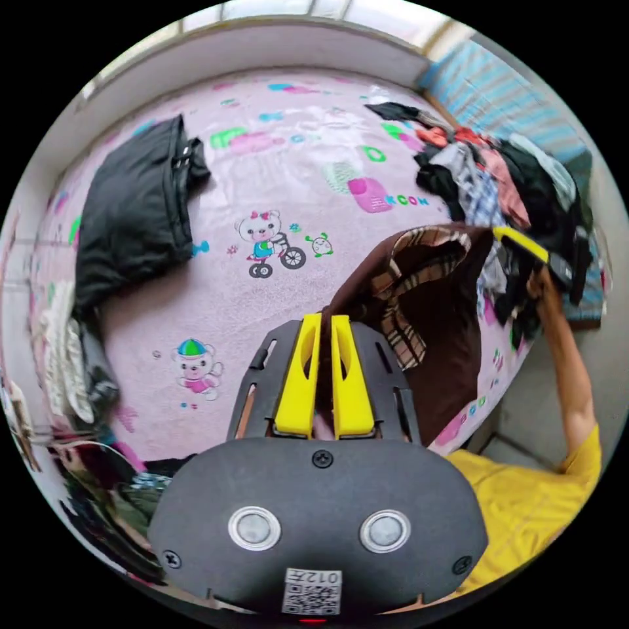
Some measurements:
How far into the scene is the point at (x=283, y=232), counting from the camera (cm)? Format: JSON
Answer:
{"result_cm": 43.1}
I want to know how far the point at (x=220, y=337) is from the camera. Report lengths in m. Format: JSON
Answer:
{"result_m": 0.386}
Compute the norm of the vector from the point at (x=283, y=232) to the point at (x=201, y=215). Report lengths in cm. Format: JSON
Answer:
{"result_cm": 23.7}
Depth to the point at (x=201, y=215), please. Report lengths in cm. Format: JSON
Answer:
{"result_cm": 39.0}
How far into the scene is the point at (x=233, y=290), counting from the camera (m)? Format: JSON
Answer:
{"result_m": 0.399}
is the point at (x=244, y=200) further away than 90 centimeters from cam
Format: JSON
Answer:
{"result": false}
